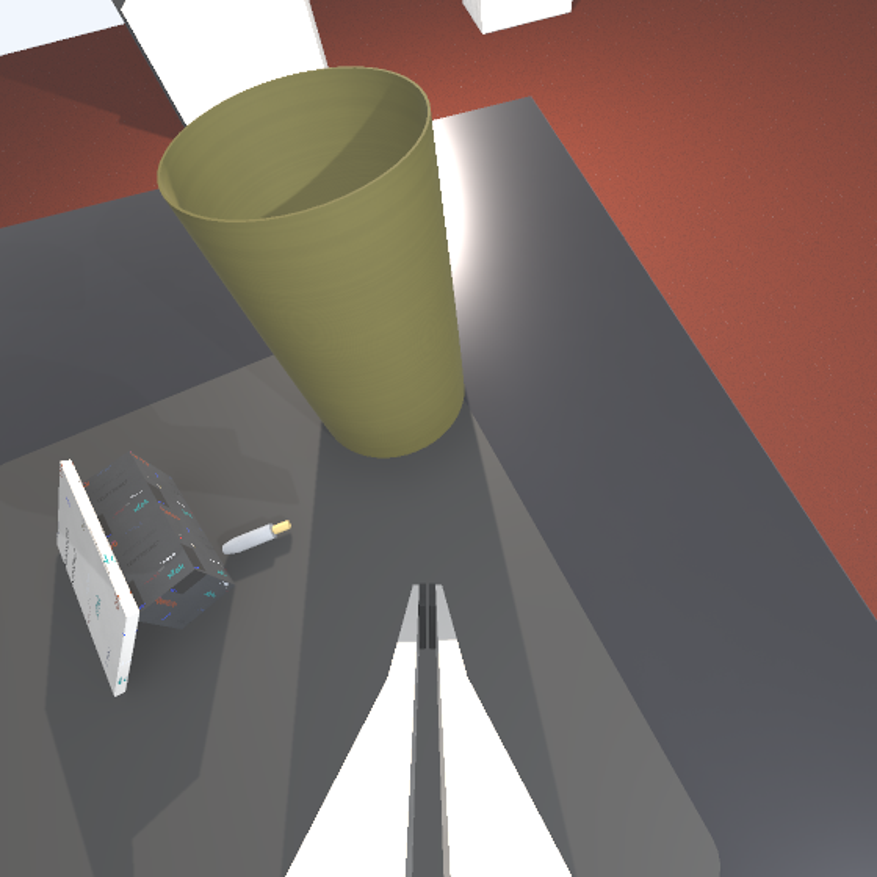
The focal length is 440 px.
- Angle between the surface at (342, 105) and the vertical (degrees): 0
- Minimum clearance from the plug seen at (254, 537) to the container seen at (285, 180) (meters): 0.061
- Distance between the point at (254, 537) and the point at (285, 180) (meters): 0.203
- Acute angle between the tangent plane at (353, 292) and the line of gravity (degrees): 0
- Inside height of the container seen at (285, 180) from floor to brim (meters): 0.167
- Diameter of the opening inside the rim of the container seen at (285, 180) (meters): 0.107
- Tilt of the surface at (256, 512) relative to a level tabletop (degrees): 0
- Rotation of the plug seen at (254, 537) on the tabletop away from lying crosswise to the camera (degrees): 20
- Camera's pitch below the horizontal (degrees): 59
